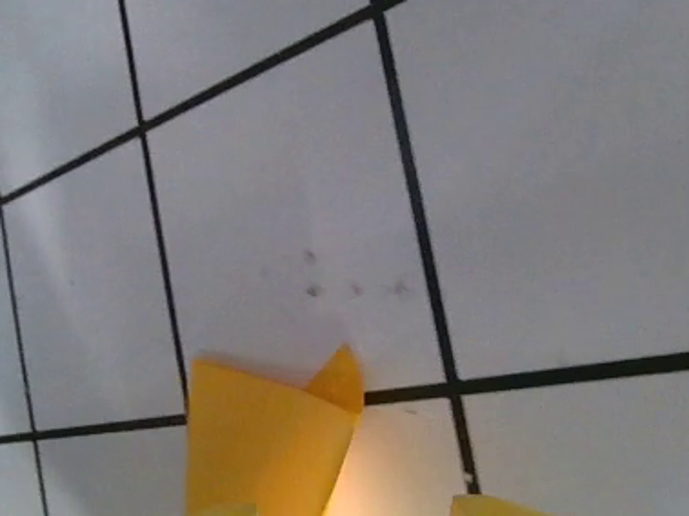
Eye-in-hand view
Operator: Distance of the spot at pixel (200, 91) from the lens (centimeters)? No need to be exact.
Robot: approx. 23 centimetres
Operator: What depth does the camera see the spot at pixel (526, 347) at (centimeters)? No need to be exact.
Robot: approx. 17 centimetres
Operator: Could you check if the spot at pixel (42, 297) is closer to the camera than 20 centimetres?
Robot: no
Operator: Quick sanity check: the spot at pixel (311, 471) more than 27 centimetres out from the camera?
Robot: no
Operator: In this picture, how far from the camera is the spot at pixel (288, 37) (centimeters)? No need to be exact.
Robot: approx. 21 centimetres
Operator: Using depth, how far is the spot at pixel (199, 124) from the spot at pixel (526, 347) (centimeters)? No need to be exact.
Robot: approx. 13 centimetres
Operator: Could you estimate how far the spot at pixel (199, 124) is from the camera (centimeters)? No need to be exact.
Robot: approx. 23 centimetres
